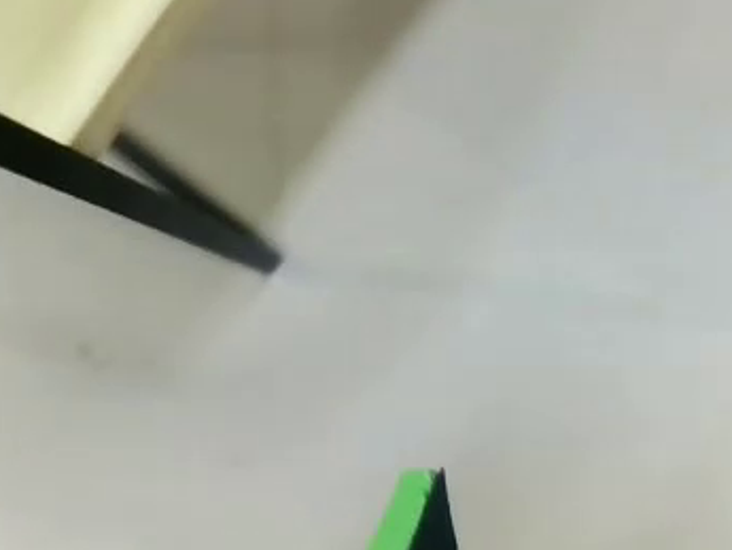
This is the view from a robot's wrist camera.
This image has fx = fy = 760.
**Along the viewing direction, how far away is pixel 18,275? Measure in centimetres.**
The depth is 30.8 centimetres.

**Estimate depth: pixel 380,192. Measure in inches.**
Its depth is about 12.0 inches.

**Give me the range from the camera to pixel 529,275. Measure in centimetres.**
I'd say 29.6 centimetres.

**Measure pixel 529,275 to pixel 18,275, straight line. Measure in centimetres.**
Around 21.5 centimetres, point to point.

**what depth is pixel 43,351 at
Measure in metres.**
About 0.300 metres from the camera.

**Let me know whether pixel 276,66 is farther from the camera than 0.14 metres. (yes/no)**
Yes.

